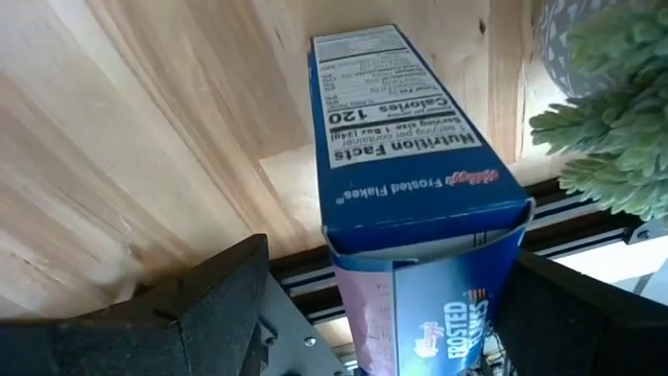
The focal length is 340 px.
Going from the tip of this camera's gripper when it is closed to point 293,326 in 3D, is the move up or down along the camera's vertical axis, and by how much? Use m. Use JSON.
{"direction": "down", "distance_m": 0.095}

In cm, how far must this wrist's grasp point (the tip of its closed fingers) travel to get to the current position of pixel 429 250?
4.2

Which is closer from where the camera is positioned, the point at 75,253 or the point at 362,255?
the point at 362,255

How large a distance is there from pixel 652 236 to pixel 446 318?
0.285m

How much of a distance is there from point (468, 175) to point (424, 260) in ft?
0.066

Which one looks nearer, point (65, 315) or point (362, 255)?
point (362, 255)

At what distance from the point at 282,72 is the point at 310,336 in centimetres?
22.6

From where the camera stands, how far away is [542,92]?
0.193 m

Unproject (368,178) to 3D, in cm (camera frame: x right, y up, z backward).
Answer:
(0.6, 0.2, -7.4)

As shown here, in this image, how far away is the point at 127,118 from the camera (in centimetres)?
17.0

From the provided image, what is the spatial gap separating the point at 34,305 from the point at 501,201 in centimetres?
33.8

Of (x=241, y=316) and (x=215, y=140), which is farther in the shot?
(x=215, y=140)

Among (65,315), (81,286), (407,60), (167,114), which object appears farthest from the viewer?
(65,315)

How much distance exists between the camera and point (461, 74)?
7.06 inches

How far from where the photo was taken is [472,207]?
6.5 centimetres

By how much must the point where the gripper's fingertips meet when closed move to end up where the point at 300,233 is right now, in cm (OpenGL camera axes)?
(-4.0, -1.3, -13.3)

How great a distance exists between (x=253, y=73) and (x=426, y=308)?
0.446 ft

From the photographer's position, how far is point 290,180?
0.688 feet

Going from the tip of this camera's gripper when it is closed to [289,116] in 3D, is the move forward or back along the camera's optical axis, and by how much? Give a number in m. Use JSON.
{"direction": "forward", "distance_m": 0.072}

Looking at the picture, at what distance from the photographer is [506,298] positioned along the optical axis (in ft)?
0.279

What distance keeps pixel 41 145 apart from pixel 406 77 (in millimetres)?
187

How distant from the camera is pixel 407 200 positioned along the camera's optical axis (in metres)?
0.068

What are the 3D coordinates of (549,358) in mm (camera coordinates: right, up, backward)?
(44, -36, -71)

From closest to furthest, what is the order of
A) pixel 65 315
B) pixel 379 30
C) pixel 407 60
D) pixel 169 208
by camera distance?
pixel 407 60 < pixel 379 30 < pixel 169 208 < pixel 65 315

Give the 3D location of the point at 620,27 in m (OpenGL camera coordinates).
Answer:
(0.075, 0.044, -0.091)

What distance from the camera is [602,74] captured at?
98 millimetres

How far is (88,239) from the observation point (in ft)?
0.719
